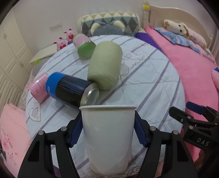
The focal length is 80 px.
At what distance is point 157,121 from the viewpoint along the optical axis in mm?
136

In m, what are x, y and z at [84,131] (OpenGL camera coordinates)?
(-0.027, -0.050, -0.090)

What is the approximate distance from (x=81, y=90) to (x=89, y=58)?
176mm

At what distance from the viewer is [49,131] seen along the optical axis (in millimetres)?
142

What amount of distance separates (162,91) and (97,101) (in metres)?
0.151

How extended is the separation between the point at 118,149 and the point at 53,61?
0.380 m

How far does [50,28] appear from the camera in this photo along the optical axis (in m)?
0.826

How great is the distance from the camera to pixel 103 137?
0.253 feet

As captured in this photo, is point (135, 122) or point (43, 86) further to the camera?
point (43, 86)

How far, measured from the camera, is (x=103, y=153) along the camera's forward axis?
0.245ft

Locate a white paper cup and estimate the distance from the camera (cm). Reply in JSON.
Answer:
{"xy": [108, 135], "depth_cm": 7.7}

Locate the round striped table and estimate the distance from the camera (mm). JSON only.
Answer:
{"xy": [150, 87], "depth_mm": 179}

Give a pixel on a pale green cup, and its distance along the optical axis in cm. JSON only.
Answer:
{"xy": [105, 67], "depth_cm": 15.3}

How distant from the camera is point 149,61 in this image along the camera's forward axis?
0.748ft

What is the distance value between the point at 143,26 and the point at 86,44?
3.393 ft

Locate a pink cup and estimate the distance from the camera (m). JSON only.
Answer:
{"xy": [39, 87], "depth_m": 0.160}

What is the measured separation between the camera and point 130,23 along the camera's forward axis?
69.1 centimetres

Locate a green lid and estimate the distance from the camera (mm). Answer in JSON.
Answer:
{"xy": [84, 46], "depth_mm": 228}

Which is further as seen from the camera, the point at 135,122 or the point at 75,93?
the point at 75,93

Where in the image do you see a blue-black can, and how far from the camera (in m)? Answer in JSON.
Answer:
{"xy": [71, 90], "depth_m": 0.129}

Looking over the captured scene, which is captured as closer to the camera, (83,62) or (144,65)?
(144,65)

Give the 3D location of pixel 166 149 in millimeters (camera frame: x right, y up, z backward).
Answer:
(59, -59, -52)

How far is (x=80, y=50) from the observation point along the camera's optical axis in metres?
0.230
